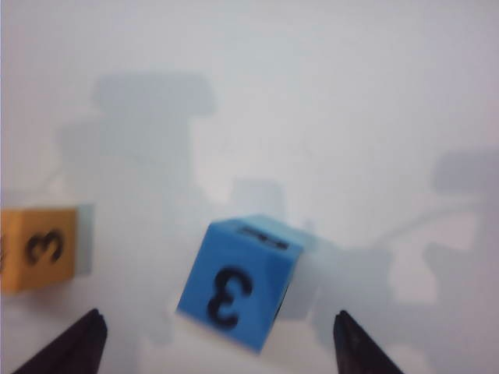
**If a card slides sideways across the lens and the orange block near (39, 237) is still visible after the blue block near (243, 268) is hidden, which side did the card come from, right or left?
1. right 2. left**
1. right

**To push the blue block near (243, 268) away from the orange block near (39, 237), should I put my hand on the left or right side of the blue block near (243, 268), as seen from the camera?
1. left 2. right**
1. left

